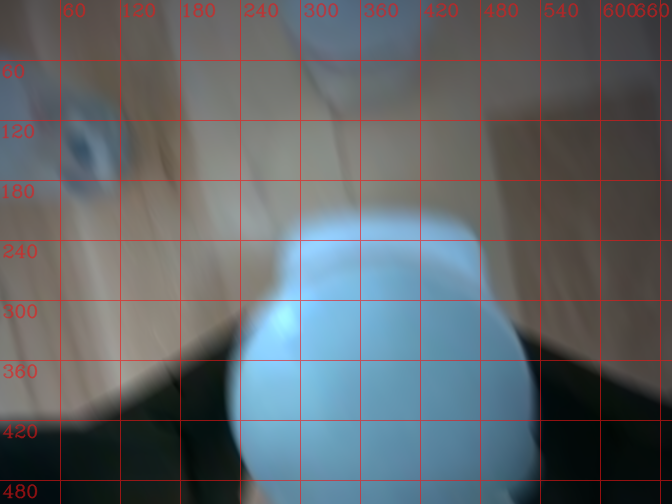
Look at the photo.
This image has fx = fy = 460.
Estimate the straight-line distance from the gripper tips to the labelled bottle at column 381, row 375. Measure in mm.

About 45 millimeters

